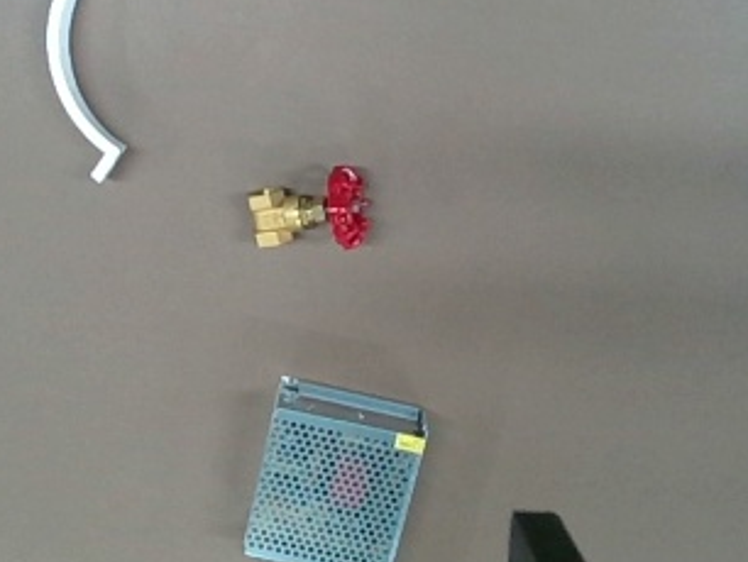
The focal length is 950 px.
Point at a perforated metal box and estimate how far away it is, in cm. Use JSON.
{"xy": [343, 450], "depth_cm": 61.5}
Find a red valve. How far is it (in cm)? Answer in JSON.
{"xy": [348, 201], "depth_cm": 57.7}
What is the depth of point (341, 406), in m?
0.632
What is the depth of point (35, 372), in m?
0.654
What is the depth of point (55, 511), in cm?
67.5
